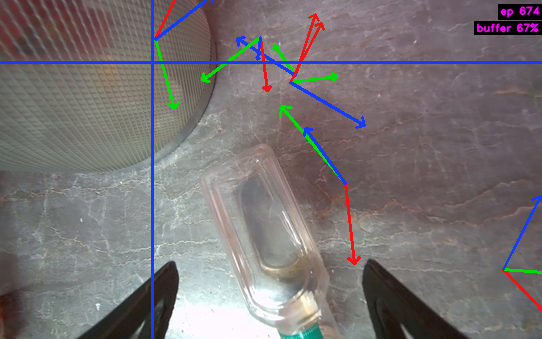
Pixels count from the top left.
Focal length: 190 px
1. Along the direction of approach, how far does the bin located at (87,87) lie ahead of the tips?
~4.5 cm.
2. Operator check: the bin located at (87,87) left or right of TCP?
Left.
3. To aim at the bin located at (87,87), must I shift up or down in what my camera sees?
Up.
